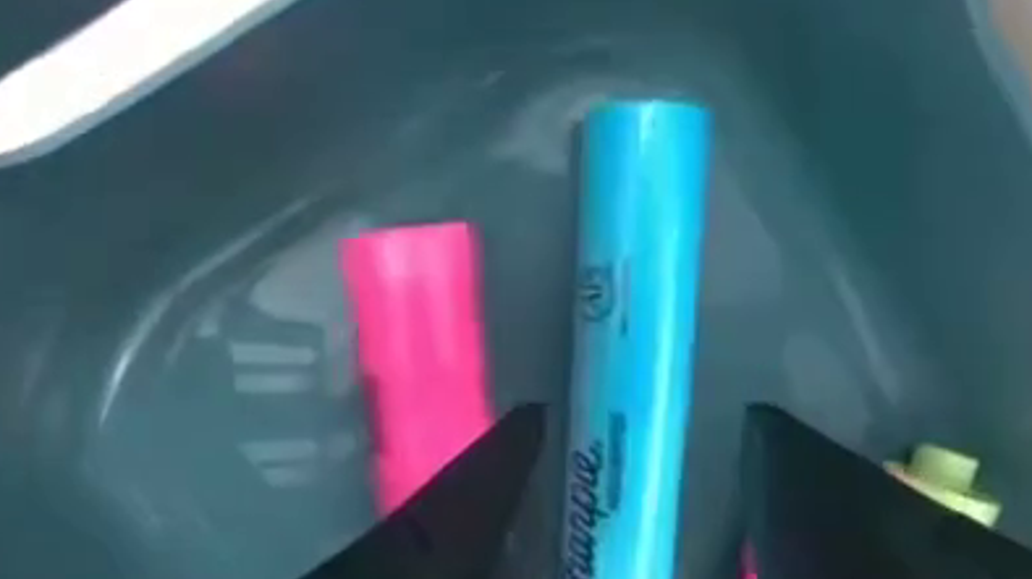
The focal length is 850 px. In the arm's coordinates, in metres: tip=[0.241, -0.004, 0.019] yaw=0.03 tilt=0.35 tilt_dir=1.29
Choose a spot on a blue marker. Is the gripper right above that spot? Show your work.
Blue marker: at (622, 423)
Going straight down, the gripper lands at: (628, 424)
Error right in the picture: about -0.001 m
Error up in the picture: about 0.000 m
Picture right, in the arm's axes = (cos(yaw), sin(yaw)) = (cos(0.03), sin(0.03)) = (1.000, 0.030)
Picture up, in the arm's axes = (-sin(yaw), cos(yaw)) = (-0.030, 1.000)
Move = error right * picture right + error up * picture up = -0.001 * (1.000, 0.030) + 0.000 * (-0.030, 1.000) = (-0.001, 0.000) m
New position = tip + move = (0.241, -0.004) + (-0.001, 0.000) = (0.240, -0.004) m
Distance to move = sqrt((-0.001)^2 + 0.000^2) = 0.001 m
Lined up (within 0.02 m)? 0.001 < 0.02, so yes
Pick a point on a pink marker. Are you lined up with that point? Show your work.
Pink marker: at (417, 354)
Going straight down, the gripper lands at: (628, 424)
Error right in the picture: about -0.032 m
Error up in the picture: about 0.011 m
Picture right, in the arm's axes = (cos(yaw), sin(yaw)) = (cos(0.03), sin(0.03)) = (1.000, 0.030)
Picture up, in the arm's axes = (-sin(yaw), cos(yaw)) = (-0.030, 1.000)
Move = error right * picture right + error up * picture up = -0.032 * (1.000, 0.030) + 0.011 * (-0.030, 1.000) = (-0.032, 0.010) m
New position = tip + move = (0.241, -0.004) + (-0.032, 0.010) = (0.209, 0.006) m
Distance to move = sqrt((-0.032)^2 + 0.010^2) = 0.034 m
Lined up (within 0.02 m)? 0.034 >= 0.02, so no
